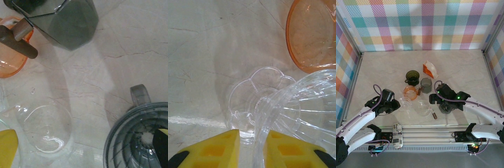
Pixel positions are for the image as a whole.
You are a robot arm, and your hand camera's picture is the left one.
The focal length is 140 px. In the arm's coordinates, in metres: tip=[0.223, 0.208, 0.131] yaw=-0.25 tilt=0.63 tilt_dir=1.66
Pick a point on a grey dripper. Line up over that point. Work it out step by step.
Grey dripper: pixel (130, 139)
Spot straight below the gripper: (104, 117)
Error right in the image ≈ 0.035 m
Error up in the image ≈ -0.022 m
Image right, in the arm's axes = (cos(yaw), sin(yaw)) = (cos(-0.25), sin(-0.25)) = (0.969, -0.247)
Image up, in the arm's axes = (-sin(yaw), cos(yaw)) = (0.247, 0.969)
Move = error right × image right + error up × image up = 0.035 × (0.969, -0.247) + (-0.022) × (0.247, 0.969) = (0.028, -0.030) m
Goal = tip + move = (0.223, 0.208) + (0.028, -0.030) = (0.251, 0.178) m
Distance to move = √(0.028² + (-0.030)²) = 0.041 m
Lined up already (within 0.02 m)? 0.041 ≥ 0.02, so no
